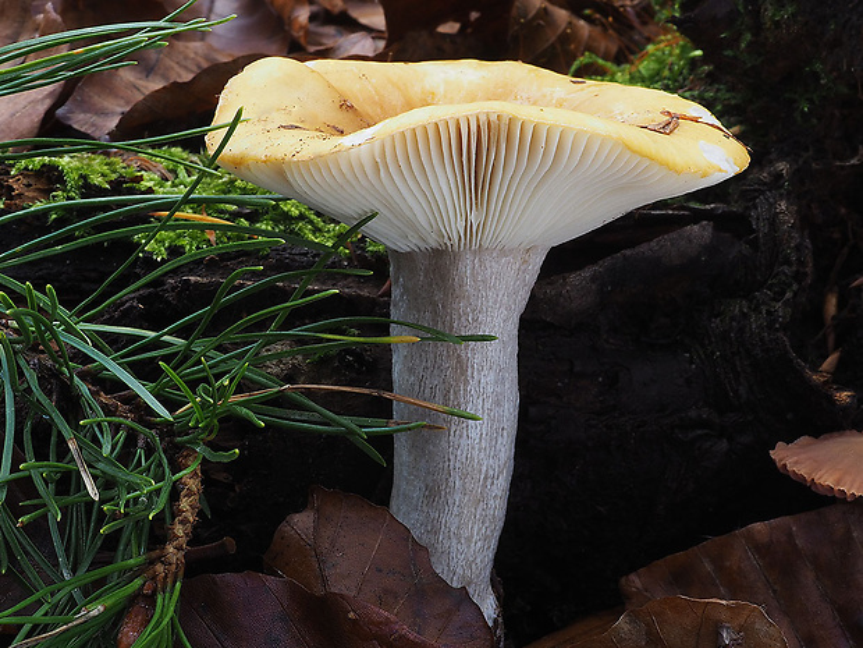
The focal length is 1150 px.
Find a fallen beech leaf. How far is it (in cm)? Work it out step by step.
Pixel: (134, 85)
Edge pixels: (61, 120), (213, 48)
Size in the image = sqrt((213 - 61)**2 + (120 - 48)**2) = 168 px
Physical size ~ 3.3 cm
Distance from the camera = focal length * physical size / size in the image = 1150 * 3.3 / 168 = 22.6 cm
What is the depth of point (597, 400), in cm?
18.8
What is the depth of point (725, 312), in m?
0.189
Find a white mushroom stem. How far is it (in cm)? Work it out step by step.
Pixel: (471, 382)
Edge pixels: (454, 585), (462, 251)
Size in the image = sqrt((462 - 454)**2 + (585 - 251)**2) = 334 px
Physical size ~ 5.0 cm
Distance from the camera = focal length * physical size / size in the image = 1150 * 5.0 / 334 = 17.2 cm
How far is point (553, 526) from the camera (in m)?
0.194
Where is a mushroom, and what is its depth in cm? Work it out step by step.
Pixel: (466, 230)
Edge pixels: (462, 63), (487, 619)
Size in the image = sqrt((487 - 462)**2 + (619 - 63)**2) = 557 px
Physical size ~ 7.8 cm
Distance from the camera = focal length * physical size / size in the image = 1150 * 7.8 / 557 = 16.1 cm
